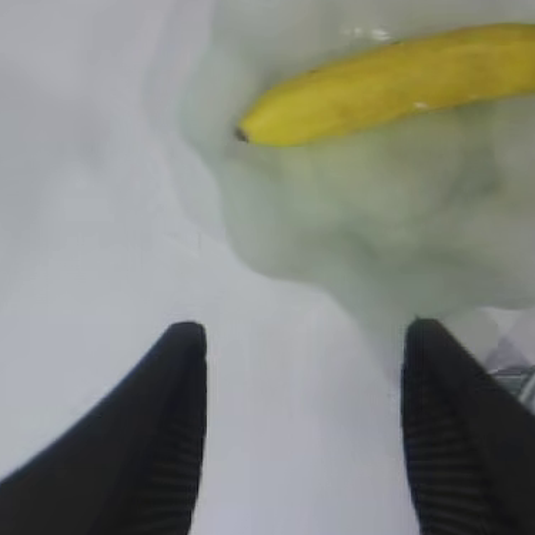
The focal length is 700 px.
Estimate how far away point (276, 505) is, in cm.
33.8
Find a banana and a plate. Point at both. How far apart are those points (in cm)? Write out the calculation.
Banana: pixel (435, 82), depth: about 36.6 cm
Plate: pixel (407, 226), depth: about 37.8 cm
Offset in the image plane: about 7.7 cm
Depth offset = 37.8 - 36.6 = 1.2 cm
Total distance = sqrt(offset in the image plane^2 + depth offset^2) = sqrt(7.7^2 + 1.2^2) = 7.8 cm
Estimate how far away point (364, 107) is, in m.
0.365
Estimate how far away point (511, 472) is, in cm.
7.5
